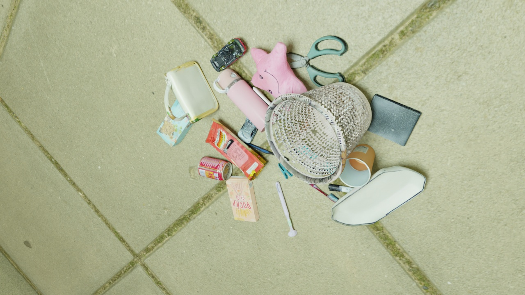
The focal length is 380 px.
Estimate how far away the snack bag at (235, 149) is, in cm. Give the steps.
Endpoints: (209, 130), (260, 172)
Real size ≈ 20.1 cm
Apparent size = sqrt((260 - 209)^2 + (172 - 130)^2) = 66 px
Depth = focal length * real size / apparent size = 380 * 20.1 / 66 = 115.7 cm
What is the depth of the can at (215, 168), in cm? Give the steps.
Endpoints: (198, 164), (232, 173)
Real size ≈ 11.0 cm
Apparent size = sqrt((232 - 198)^2 + (173 - 164)^2) = 35 px
Depth = focal length * real size / apparent size = 380 * 11.0 / 35 = 119.4 cm
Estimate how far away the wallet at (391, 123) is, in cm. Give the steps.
Endpoints: (370, 104), (416, 124)
Real size ≈ 12.3 cm
Apparent size = sqrt((416 - 370)^2 + (124 - 104)^2) = 50 px
Depth = focal length * real size / apparent size = 380 * 12.3 / 50 = 93.5 cm
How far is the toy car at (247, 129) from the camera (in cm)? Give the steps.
Endpoints: (252, 123), (242, 140)
Real size ≈ 6.0 cm
Apparent size = sqrt((252 - 242)^2 + (140 - 123)^2) = 20 px
Depth = focal length * real size / apparent size = 380 * 6.0 / 20 = 114.0 cm
